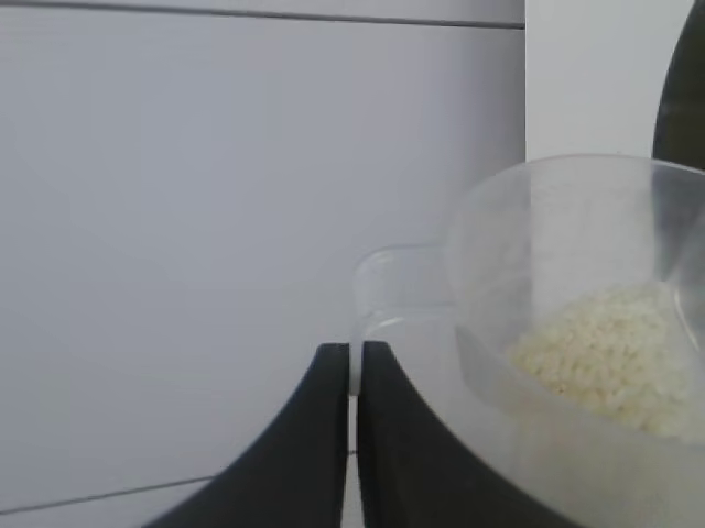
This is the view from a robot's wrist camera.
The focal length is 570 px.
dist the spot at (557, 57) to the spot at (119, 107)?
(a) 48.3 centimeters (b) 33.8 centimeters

b

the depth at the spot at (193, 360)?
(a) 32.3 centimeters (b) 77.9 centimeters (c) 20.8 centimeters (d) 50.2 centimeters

d

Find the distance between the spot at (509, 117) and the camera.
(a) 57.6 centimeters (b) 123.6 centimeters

a

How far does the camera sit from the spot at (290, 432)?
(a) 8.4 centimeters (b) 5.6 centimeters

a

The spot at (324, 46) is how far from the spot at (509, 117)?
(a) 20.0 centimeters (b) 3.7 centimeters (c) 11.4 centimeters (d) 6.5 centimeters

a

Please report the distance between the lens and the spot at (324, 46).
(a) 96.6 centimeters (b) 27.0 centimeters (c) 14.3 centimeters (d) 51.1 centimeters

d

